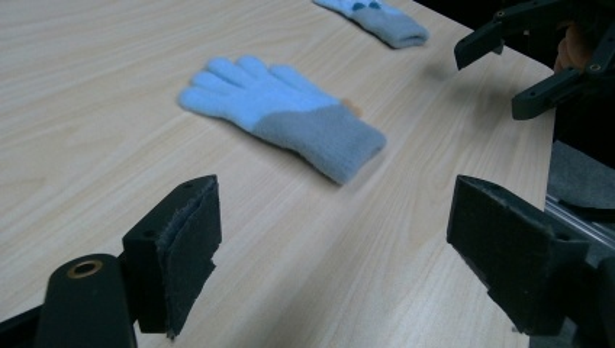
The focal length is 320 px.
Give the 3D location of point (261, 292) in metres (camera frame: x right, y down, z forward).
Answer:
(-0.021, 0.053, 0.142)

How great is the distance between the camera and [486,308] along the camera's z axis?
161mm

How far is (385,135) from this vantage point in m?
0.231

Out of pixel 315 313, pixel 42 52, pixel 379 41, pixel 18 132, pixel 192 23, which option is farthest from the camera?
pixel 379 41

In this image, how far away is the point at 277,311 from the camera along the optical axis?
0.138m

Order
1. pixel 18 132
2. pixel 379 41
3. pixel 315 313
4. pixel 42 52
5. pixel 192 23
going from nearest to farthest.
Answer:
pixel 315 313
pixel 18 132
pixel 42 52
pixel 192 23
pixel 379 41

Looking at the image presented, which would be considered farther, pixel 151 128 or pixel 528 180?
pixel 528 180

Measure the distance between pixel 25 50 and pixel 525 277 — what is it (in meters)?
0.288

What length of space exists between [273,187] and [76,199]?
0.316 ft

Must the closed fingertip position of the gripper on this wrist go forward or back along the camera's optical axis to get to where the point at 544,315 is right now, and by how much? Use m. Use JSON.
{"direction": "back", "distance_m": 0.046}

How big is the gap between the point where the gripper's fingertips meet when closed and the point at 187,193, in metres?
0.052

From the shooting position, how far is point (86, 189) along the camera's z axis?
0.505ft

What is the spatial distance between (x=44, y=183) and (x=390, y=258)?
0.580ft

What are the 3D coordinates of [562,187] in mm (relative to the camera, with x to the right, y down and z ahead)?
(1015, 54, 1246)

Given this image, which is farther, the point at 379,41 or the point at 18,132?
the point at 379,41

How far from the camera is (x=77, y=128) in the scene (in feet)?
0.575

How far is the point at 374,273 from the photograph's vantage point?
160 millimetres

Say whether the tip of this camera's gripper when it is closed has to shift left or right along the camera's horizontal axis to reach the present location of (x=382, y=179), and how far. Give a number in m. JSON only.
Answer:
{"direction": "right", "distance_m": 0.038}

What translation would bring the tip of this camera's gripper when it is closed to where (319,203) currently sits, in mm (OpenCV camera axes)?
(-3, 9, 66)

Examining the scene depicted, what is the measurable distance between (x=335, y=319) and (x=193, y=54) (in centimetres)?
21.2

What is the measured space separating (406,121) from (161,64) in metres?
0.189

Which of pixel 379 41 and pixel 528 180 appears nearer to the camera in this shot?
pixel 528 180

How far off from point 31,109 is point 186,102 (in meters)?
0.083

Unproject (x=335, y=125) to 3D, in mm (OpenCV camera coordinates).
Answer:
(18, -31, 202)

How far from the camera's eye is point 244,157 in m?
0.189

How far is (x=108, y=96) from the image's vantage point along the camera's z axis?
195 mm

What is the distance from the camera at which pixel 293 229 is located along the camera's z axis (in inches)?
6.50
